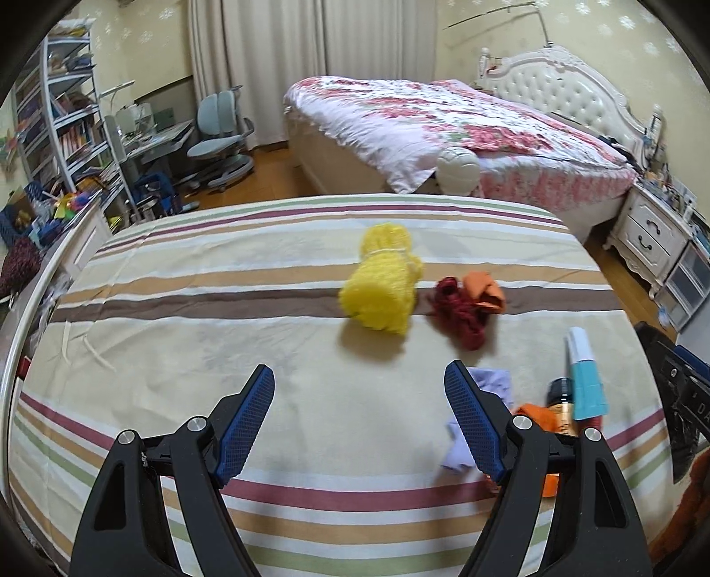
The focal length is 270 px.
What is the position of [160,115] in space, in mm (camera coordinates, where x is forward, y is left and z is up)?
(1564, 1836, 1700)

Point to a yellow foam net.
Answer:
(382, 283)

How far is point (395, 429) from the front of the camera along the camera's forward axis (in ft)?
0.481

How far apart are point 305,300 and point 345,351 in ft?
0.190

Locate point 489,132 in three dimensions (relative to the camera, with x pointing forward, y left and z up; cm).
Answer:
(58.0, -35.9, 45.7)

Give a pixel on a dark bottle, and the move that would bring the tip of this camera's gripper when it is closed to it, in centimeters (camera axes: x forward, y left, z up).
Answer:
(561, 392), offset (0.4, -13.3, -2.7)

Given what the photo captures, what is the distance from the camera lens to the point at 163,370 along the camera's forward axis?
0.559ft

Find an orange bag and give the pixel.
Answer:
(538,414)

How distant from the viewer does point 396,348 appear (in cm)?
18.5

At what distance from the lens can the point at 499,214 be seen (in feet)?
1.005

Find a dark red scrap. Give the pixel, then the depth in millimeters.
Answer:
(457,310), 178 millimeters

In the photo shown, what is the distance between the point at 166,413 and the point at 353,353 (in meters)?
0.147

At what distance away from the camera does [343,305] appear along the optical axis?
18.2cm

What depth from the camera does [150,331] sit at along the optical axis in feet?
0.642

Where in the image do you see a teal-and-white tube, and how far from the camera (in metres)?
[583, 373], 0.132 metres

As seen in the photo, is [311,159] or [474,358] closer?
[474,358]

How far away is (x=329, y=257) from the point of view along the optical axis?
252 millimetres

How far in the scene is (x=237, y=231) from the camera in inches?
11.48

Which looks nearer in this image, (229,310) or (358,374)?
(358,374)

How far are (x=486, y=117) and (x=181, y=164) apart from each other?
2.560 metres

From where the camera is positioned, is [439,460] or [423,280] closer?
[439,460]

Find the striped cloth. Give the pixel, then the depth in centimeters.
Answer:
(222, 337), 19.3 centimeters

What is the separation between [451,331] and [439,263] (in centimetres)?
7.6
